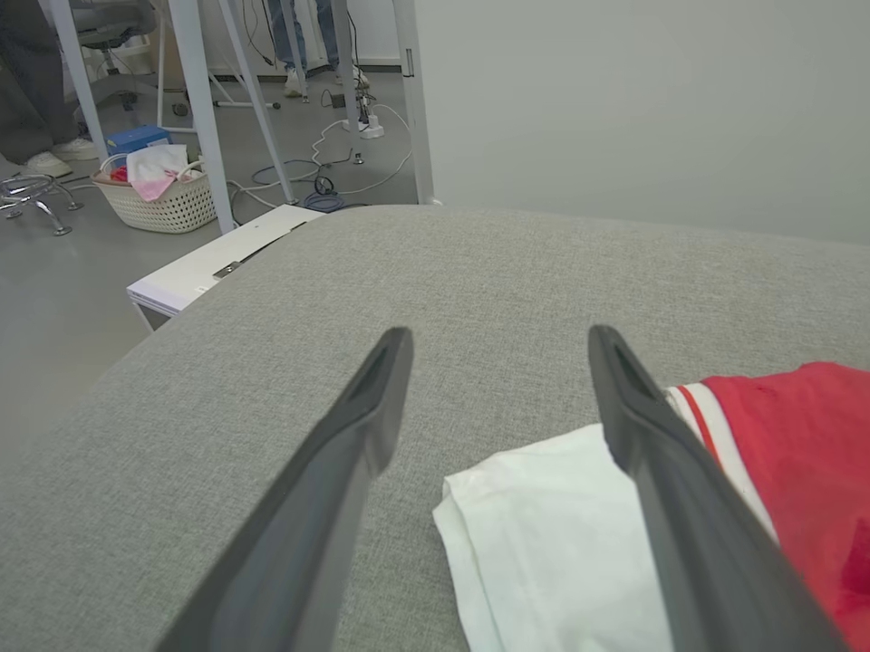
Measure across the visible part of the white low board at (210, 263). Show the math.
True span: about 33.7 cm
Endpoints: (138, 309), (300, 207)
Span in the image = sqrt((300 - 138)^2 + (309 - 207)^2) = 191 px
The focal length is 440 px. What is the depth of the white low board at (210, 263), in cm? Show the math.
Depth = focal length * true span / span in the image = 440 * 33.7 / 191 = 77.6 cm
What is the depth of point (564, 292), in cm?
29.0
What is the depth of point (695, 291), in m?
0.284
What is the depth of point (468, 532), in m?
0.166
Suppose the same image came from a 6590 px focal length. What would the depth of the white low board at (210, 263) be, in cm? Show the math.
Depth = focal length * true span / span in the image = 6590 * 33.7 / 191 = 1162.7 cm
